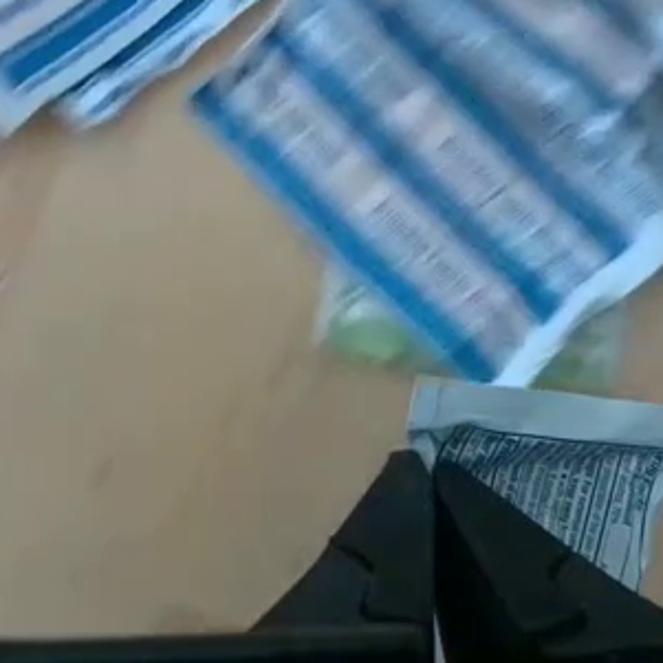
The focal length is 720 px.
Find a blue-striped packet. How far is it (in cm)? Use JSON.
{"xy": [501, 223], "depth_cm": 13.0}
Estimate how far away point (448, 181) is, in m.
0.13
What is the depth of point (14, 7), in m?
0.13
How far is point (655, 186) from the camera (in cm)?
13.3
